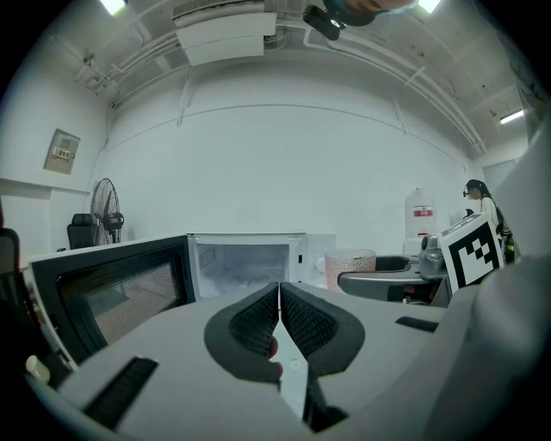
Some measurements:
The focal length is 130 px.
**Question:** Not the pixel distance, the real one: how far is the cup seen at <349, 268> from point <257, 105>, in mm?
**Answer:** 1463

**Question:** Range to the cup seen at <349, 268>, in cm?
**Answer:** 14.5

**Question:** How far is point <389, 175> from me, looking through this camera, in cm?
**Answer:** 103.6

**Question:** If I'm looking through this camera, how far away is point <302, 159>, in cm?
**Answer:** 100.9

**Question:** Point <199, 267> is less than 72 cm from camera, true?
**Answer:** yes

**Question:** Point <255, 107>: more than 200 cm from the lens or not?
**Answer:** no

